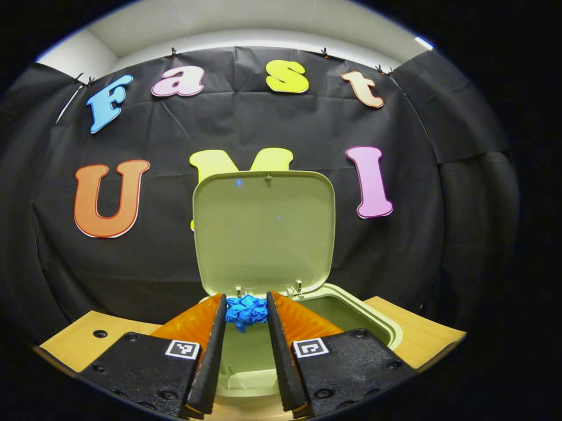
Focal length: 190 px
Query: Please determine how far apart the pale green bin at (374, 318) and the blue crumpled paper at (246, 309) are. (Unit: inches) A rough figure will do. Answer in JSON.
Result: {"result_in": 6}
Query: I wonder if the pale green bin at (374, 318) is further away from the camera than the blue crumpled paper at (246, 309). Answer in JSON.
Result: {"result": true}
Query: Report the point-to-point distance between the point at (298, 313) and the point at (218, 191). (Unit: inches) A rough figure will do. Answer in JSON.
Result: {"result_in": 6}
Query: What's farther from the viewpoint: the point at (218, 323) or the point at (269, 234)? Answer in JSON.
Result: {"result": "point at (269, 234)"}
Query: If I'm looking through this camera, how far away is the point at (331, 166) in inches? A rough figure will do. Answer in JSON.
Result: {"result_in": 24}
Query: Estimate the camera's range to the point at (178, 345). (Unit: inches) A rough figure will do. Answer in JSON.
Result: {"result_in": 2}
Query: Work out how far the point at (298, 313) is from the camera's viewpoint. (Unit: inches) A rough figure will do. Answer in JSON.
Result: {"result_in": 4}
